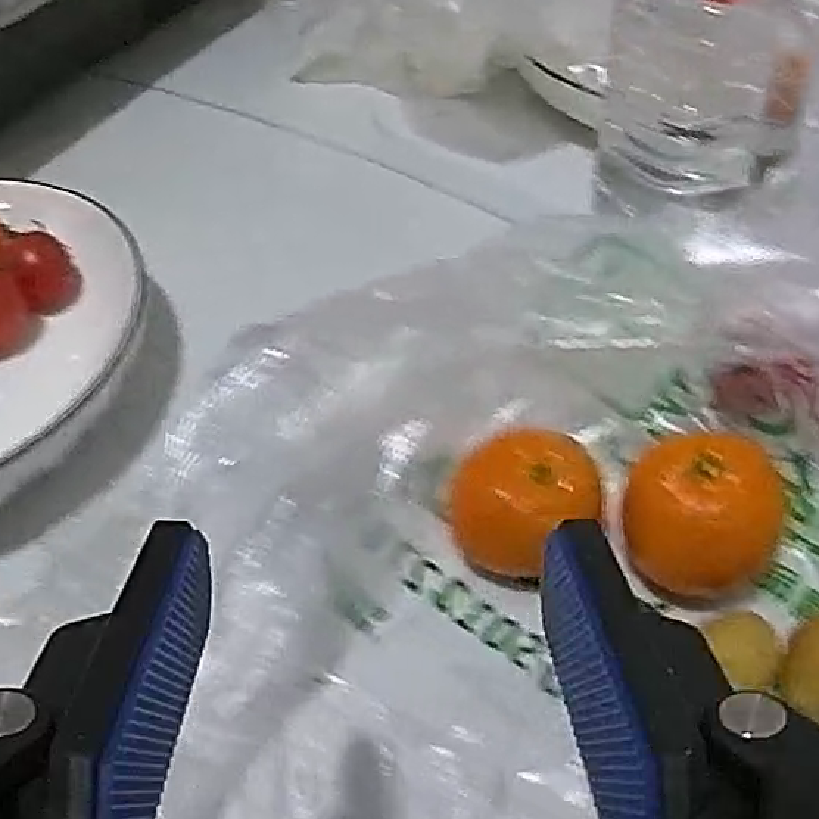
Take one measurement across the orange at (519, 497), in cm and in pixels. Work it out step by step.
Real size ≈ 4.0 cm
Edge pixels: (463, 555), (576, 441)
Apparent size = √((576 - 463)² + (555 - 441)²) = 161 px
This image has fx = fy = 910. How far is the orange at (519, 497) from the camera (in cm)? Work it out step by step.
Depth = focal length · real size / apparent size = 910 · 4.0 / 161 = 22.6 cm
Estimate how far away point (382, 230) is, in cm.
36.5
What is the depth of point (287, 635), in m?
0.213
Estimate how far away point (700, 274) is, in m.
0.229
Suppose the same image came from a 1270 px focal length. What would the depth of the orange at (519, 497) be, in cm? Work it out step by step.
Depth = focal length · real size / apparent size = 1270 · 4.0 / 161 = 31.6 cm
